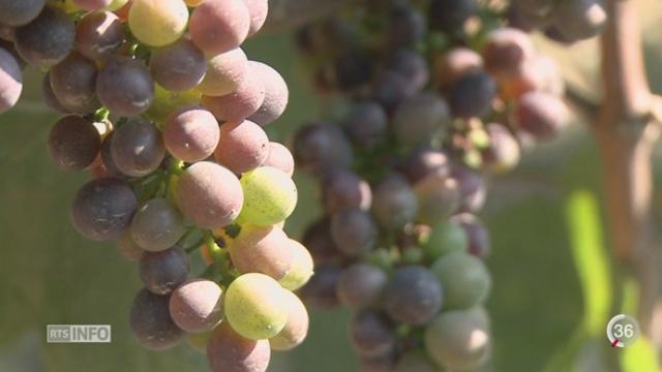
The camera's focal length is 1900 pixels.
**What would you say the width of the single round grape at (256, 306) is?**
1.4 centimetres

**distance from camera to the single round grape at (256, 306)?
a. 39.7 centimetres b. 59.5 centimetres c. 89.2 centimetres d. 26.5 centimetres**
a. 39.7 centimetres

